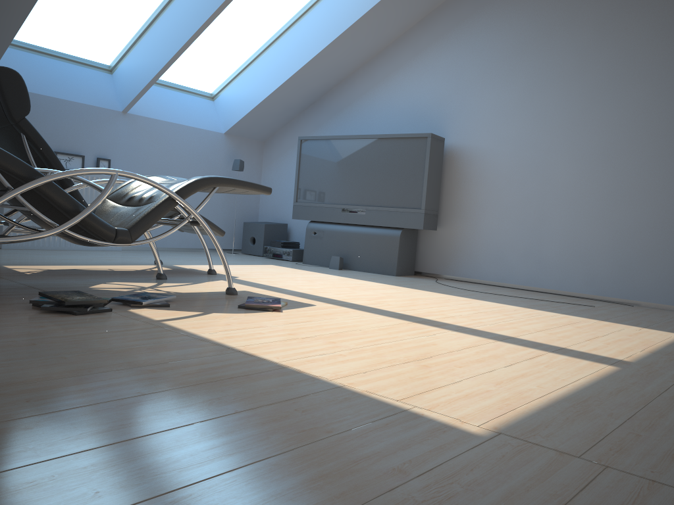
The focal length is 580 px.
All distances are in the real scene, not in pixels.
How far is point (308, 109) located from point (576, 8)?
10.9ft

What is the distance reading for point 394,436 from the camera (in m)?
1.37

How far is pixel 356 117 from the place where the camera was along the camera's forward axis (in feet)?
22.5

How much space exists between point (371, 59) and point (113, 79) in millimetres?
2890

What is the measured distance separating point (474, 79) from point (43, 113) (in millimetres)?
4264

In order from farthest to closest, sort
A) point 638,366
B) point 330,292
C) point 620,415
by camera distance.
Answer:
1. point 330,292
2. point 638,366
3. point 620,415

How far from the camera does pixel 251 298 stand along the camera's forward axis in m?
3.29

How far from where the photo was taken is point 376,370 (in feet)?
6.50

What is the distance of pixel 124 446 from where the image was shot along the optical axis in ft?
3.89

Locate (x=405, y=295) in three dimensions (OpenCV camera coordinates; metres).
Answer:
(0.50, 0.32, 4.28)

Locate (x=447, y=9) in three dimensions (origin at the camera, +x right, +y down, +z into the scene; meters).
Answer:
(1.15, -2.54, 6.10)

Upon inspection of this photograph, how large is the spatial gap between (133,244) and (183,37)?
3.22 meters

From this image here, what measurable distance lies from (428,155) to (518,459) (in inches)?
185

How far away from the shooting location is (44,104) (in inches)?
224

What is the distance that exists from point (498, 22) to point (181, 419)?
5.46m

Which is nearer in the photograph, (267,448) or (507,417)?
(267,448)

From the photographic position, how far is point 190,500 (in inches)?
38.9

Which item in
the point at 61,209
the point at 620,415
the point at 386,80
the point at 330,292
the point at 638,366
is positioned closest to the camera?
the point at 620,415

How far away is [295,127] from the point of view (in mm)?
7509

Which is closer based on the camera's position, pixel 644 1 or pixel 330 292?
pixel 330 292

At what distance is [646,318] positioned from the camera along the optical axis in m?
4.05

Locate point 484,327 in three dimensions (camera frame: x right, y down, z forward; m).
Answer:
(0.78, 0.40, 3.10)

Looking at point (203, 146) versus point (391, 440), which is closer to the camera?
point (391, 440)
